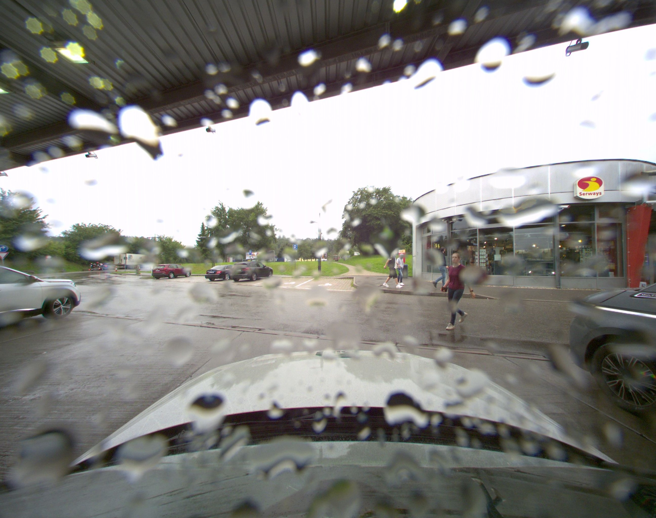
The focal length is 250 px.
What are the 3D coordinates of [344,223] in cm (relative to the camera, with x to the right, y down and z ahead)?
(221, -607, 4467)

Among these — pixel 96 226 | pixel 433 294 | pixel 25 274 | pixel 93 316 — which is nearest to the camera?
pixel 25 274

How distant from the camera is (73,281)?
718cm

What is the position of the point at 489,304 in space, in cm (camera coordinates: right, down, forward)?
(519, 152, 811)

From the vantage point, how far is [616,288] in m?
2.63

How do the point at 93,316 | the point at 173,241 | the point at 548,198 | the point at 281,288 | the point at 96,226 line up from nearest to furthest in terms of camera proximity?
the point at 93,316
the point at 548,198
the point at 281,288
the point at 96,226
the point at 173,241

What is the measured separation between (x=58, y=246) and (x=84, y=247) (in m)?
5.64

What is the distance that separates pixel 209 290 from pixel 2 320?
1621 cm

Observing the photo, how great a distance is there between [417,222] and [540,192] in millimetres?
6587

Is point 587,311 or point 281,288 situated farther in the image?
point 281,288

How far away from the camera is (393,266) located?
39.6 ft

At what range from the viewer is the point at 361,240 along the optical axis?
5129 centimetres

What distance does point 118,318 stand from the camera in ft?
22.0

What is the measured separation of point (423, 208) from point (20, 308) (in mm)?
16993

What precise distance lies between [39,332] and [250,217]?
1827 inches

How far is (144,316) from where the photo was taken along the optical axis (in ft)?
22.6

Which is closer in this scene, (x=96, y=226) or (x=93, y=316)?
(x=93, y=316)

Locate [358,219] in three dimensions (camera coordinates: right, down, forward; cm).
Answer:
(444, -630, 4152)

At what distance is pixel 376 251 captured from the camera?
50.0 meters

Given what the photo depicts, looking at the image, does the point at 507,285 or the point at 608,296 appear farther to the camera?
the point at 507,285

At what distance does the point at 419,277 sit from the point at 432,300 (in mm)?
8316

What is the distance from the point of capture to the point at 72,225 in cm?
5484

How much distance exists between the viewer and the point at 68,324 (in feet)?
19.9
